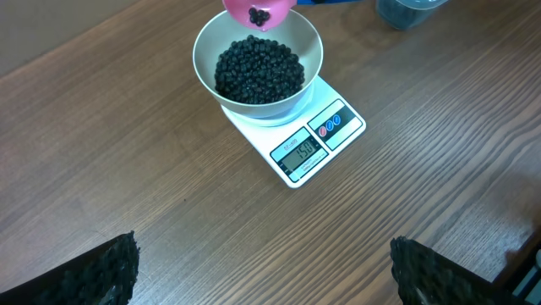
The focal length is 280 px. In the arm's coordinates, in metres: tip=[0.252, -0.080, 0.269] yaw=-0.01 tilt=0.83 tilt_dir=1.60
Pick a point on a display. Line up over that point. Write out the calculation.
Display: pixel (305, 149)
Spot straight below the gripper: (279, 256)
Error right in the picture ≈ 0.038 m
Error up in the picture ≈ 0.144 m
Picture right, in the arm's axes = (cos(yaw), sin(yaw)) = (cos(-0.01), sin(-0.01)) = (1.000, -0.010)
Picture up, in the arm's axes = (-sin(yaw), cos(yaw)) = (0.010, 1.000)
Move = error right × picture right + error up × picture up = 0.038 × (1.000, -0.010) + 0.144 × (0.010, 1.000) = (0.039, 0.144) m
New position = tip + move = (0.252, -0.080) + (0.039, 0.144) = (0.291, 0.064) m
Length of the move = √(0.039² + 0.144²) = 0.149 m
Lined up before moving (within 0.02 m)? 0.149 ≥ 0.02, so no
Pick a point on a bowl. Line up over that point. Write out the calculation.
Bowl: pixel (296, 34)
Spot straight below the gripper: (279, 256)
Error right in the picture ≈ 0.026 m
Error up in the picture ≈ 0.301 m
Picture right, in the arm's axes = (cos(yaw), sin(yaw)) = (cos(-0.01), sin(-0.01)) = (1.000, -0.010)
Picture up, in the arm's axes = (-sin(yaw), cos(yaw)) = (0.010, 1.000)
Move = error right × picture right + error up × picture up = 0.026 × (1.000, -0.010) + 0.301 × (0.010, 1.000) = (0.029, 0.301) m
New position = tip + move = (0.252, -0.080) + (0.029, 0.301) = (0.281, 0.221) m
Length of the move = √(0.029² + 0.301²) = 0.302 m
Lined up before moving (within 0.02 m)? 0.302 ≥ 0.02, so no
